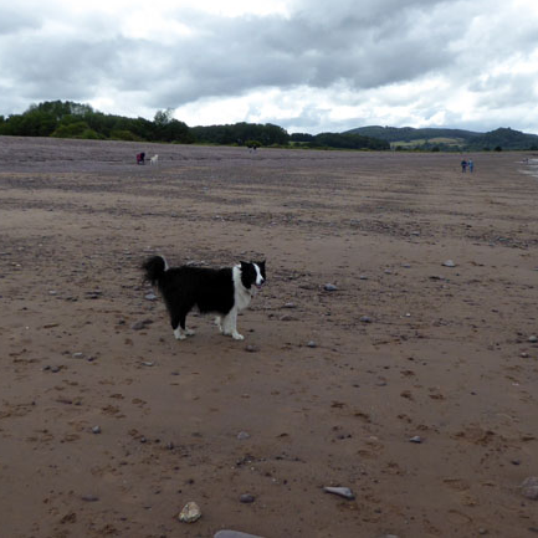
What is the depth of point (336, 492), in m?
3.361
